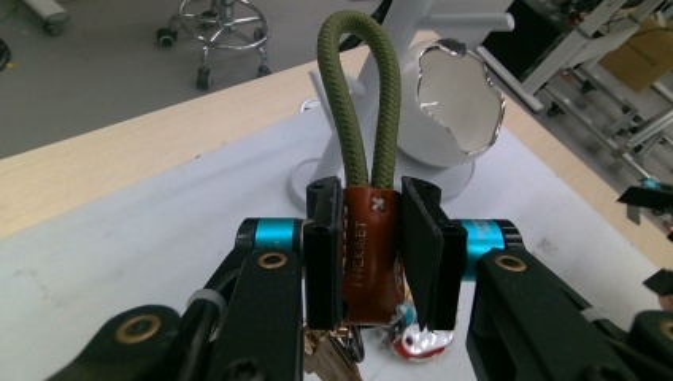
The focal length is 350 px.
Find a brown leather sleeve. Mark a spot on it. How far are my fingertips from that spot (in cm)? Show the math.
Where the fingertips would meet: pixel (365, 213), depth: about 11.4 cm
Brown leather sleeve: pixel (372, 265), depth: about 9.2 cm
Forward = object depth - fingertip depth = 9.2 - 11.4 = -2.2 cm
Right of the fingertips: about 0.0 cm
Down from the fingertips: about 1.3 cm
Total distance = sqrt(forward^2 + right^2 + down^2) = sqrt((-2.2)^2 + 0.0^2 + 1.3^2) = 2.6 cm
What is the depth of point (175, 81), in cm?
118.3
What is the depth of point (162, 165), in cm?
32.1
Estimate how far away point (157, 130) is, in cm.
34.1
